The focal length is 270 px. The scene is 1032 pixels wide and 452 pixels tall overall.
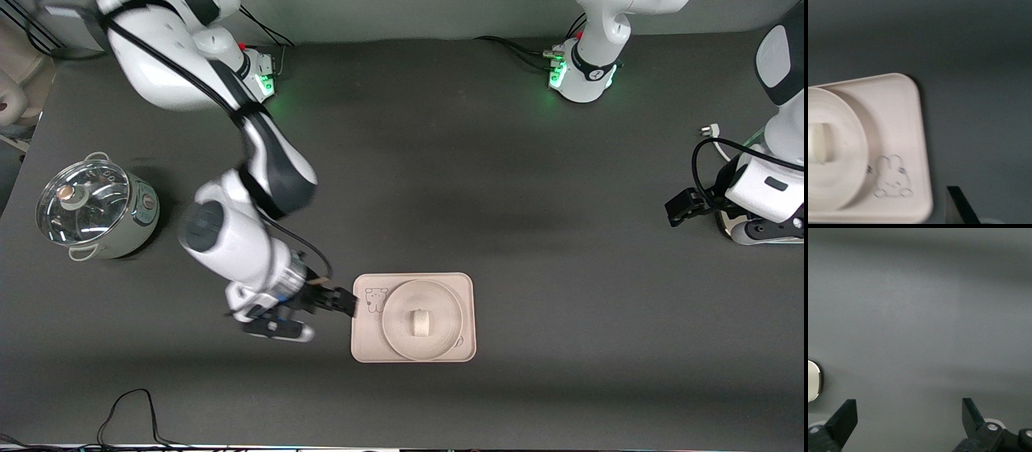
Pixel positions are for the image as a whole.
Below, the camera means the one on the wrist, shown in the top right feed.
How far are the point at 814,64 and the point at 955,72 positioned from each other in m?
0.227

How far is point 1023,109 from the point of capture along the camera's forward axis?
38.0 cm

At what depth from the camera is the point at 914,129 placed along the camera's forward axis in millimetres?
401

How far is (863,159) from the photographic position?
0.417 m

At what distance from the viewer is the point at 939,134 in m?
0.399

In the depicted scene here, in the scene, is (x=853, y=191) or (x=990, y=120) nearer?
(x=990, y=120)

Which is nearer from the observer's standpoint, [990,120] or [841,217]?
[990,120]

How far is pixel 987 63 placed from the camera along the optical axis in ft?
1.260

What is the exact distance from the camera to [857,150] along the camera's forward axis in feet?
1.370

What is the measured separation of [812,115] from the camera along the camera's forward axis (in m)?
0.426

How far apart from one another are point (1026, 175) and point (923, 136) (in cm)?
14.4

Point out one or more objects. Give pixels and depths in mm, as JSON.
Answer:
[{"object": "tray", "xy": [897, 113], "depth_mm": 403}]

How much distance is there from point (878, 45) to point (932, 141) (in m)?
0.165

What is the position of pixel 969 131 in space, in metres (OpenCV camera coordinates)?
(0.068, 0.026, 0.392)

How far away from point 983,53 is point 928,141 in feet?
0.477

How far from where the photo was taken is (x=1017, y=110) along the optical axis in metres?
0.381

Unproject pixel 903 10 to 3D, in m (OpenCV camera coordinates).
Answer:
(-0.024, -0.151, 0.398)
